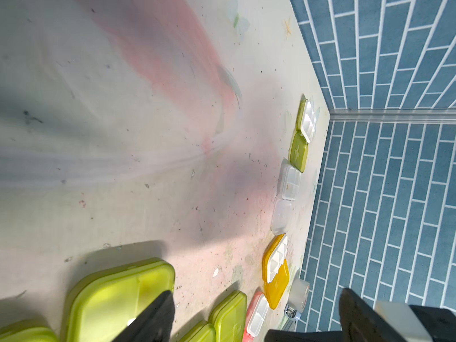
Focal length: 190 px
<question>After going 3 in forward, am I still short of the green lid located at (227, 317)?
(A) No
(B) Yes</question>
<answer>B</answer>
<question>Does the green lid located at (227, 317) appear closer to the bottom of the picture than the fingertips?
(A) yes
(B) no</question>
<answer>A</answer>
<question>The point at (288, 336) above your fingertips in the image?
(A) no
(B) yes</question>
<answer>A</answer>
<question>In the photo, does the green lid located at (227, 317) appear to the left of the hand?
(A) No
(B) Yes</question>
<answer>B</answer>
